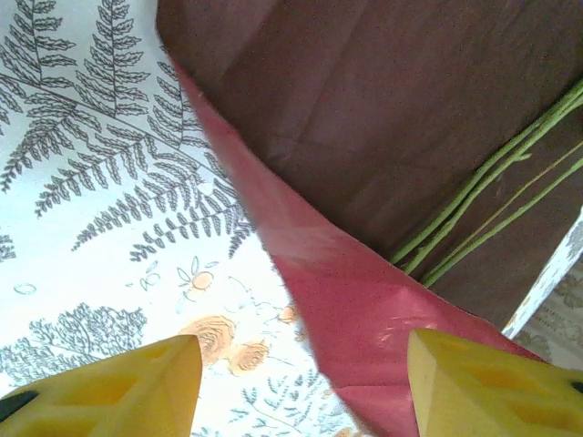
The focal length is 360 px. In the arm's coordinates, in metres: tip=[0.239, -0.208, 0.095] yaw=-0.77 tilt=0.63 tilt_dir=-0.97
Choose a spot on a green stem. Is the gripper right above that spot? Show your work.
Green stem: at (563, 106)
Spot straight below the gripper: (186, 215)
Gap right in the picture ≈ 0.318 m
Gap up in the picture ≈ -0.003 m
Picture right, in the arm's axes = (cos(yaw), sin(yaw)) = (cos(-0.77), sin(-0.77)) = (0.718, -0.696)
Picture up, in the arm's axes = (-sin(yaw), cos(yaw)) = (0.696, 0.718)
Move = gap right × picture right + gap up × picture up = 0.318 × (0.718, -0.696) + (-0.003) × (0.696, 0.718) = (0.226, -0.223) m
Goal = tip + move = (0.239, -0.208) + (0.226, -0.223) = (0.465, -0.431) m
Length of the move = √(0.226² + (-0.223)²) = 0.317 m
Lined up (within 0.02 m)? 0.317 ≥ 0.02, so no
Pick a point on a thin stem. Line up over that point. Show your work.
Thin stem: at (553, 166)
Spot straight below the gripper: (186, 215)
Gap right in the picture ≈ 0.365 m
Gap up in the picture ≈ -0.071 m, after correcting for the viewing angle (in raw pixels, the point is above the landing spot)
Picture right, in the arm's axes = (cos(yaw), sin(yaw)) = (cos(-0.77), sin(-0.77)) = (0.718, -0.696)
Picture up, in the arm's axes = (-sin(yaw), cos(yaw)) = (0.696, 0.718)
Move = gap right × picture right + gap up × picture up = 0.365 × (0.718, -0.696) + (-0.071) × (0.696, 0.718) = (0.213, -0.305) m
Goal = tip + move = (0.239, -0.208) + (0.213, -0.305) = (0.452, -0.513) m
Length of the move = √(0.213² + (-0.305)²) = 0.372 m
Lined up before moving (within 0.02 m)? 0.372 ≥ 0.02, so no
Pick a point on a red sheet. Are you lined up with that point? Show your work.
Red sheet: at (321, 259)
Spot straight below the gripper: (186, 215)
Gap right in the picture ≈ 0.058 m
Gap up in the picture ≈ -0.040 m
Picture right, in the arm's axes = (cos(yaw), sin(yaw)) = (cos(-0.77), sin(-0.77)) = (0.718, -0.696)
Picture up, in the arm's axes = (-sin(yaw), cos(yaw)) = (0.696, 0.718)
Move = gap right × picture right + gap up × picture up = 0.058 × (0.718, -0.696) + (-0.040) × (0.696, 0.718) = (0.014, -0.069) m
Goal = tip + move = (0.239, -0.208) + (0.014, -0.069) = (0.253, -0.277) m
Length of the move = √(0.014² + (-0.069)²) = 0.070 m
Lined up (within 0.02 m)? 0.070 ≥ 0.02, so no
